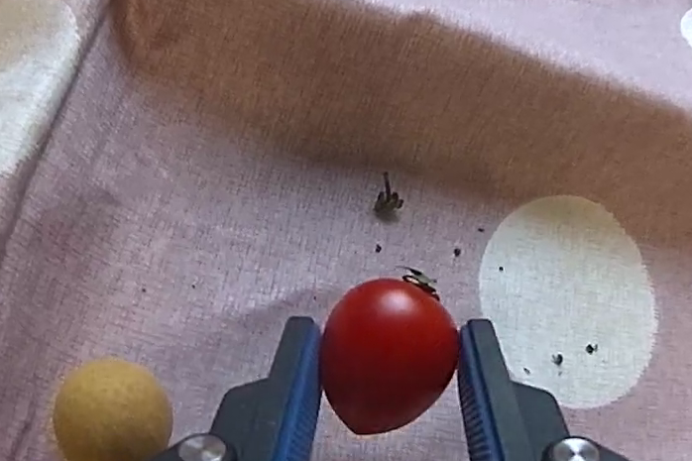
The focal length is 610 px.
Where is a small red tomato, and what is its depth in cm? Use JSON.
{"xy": [387, 358], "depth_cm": 10.8}
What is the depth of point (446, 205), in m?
0.18
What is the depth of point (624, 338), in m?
0.18
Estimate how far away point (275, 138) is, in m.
0.17
